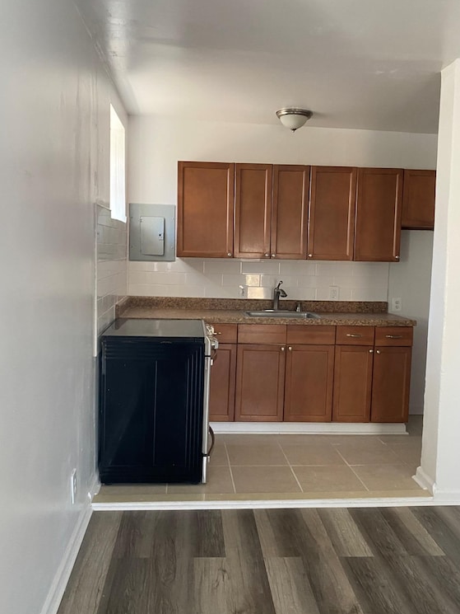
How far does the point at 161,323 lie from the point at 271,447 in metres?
1.17

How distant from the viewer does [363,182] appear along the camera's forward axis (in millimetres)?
4258

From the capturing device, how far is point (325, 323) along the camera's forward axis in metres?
4.06

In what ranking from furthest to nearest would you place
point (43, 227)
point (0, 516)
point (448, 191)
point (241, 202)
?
1. point (241, 202)
2. point (448, 191)
3. point (43, 227)
4. point (0, 516)

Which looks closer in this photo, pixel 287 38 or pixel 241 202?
pixel 287 38

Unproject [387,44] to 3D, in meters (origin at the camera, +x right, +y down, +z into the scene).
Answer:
(0.78, -1.30, 2.74)

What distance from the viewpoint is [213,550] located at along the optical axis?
2.56m

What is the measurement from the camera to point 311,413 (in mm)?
4140

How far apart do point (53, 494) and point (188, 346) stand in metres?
1.19

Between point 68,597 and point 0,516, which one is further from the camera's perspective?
point 68,597

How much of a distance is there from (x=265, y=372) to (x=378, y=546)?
1.64 meters

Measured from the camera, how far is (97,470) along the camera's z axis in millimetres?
3162

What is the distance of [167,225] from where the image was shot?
4.51 metres

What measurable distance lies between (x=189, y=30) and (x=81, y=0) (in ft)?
1.69

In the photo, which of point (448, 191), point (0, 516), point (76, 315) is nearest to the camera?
point (0, 516)

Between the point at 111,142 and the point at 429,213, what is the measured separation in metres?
2.49

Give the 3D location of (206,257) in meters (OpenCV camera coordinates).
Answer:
(-0.18, -0.38, 4.23)

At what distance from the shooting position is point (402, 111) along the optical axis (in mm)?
3949

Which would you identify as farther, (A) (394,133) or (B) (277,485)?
(A) (394,133)

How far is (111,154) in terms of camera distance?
399cm

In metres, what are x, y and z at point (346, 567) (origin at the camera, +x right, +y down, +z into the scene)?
(0.52, 1.15, 2.46)

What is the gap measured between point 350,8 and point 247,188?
1.88 meters

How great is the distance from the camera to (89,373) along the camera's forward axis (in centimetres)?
288
